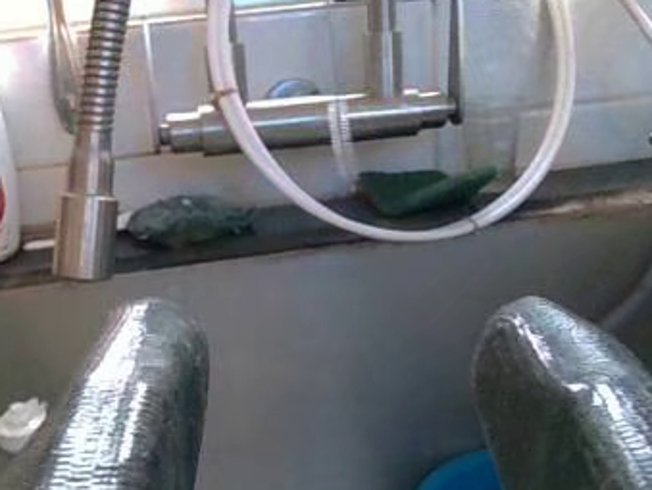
The range from the camera to the point at (324, 35) is 19 inches.
The range from the camera to the point at (168, 4) is 18 inches.
The range from the camera to the point at (612, 352) is 3 inches.
The range from the camera to the point at (20, 275) is 17 inches.
The range from the camera to the point at (174, 39) is 18 inches.
The range from the camera to the point at (595, 110) is 21 inches.
The 3D distance between the point at (174, 39) and the point at (20, 275) comes to 7 inches.
